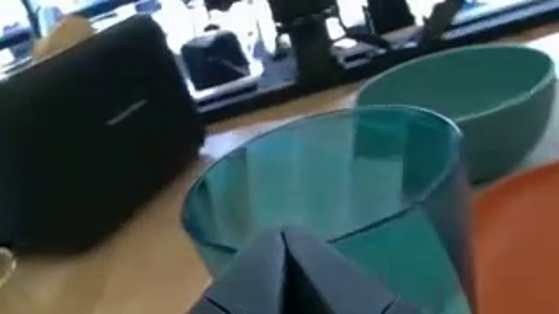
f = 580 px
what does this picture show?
it's a close-up from a gripper camera of a clear teal container on a tabletop, with a bowl and a few other items around it.
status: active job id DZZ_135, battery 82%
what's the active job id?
the active job id is DZZ_135.
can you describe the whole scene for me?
a dark gripper is pointing at a see-through teal cup or container on a light wooden surface. there's a green bowl behind it, something orange at the right edge, and a big black object on the left. bright light and some dark items are in the background.
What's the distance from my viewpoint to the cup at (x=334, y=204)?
198 mm
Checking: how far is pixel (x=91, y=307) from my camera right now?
451 mm
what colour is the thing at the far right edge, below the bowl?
it's orange.
